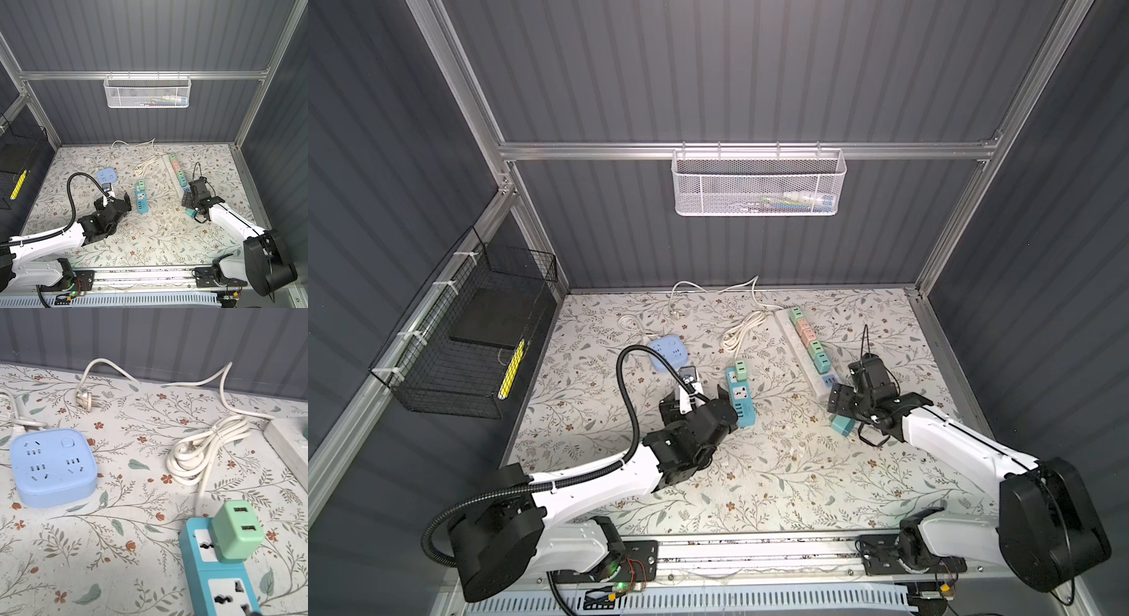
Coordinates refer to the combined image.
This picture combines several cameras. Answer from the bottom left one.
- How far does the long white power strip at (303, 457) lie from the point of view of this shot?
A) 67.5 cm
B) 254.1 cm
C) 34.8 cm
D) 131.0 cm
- C
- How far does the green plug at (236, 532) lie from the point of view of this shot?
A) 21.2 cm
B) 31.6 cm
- A
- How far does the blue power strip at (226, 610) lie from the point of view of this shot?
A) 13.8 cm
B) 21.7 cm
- B
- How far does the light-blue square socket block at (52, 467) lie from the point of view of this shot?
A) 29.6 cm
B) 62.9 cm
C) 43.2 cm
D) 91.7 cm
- A
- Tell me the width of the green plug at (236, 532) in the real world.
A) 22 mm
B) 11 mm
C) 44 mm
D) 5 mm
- C
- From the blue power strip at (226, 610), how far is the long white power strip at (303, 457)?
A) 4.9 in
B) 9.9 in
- B
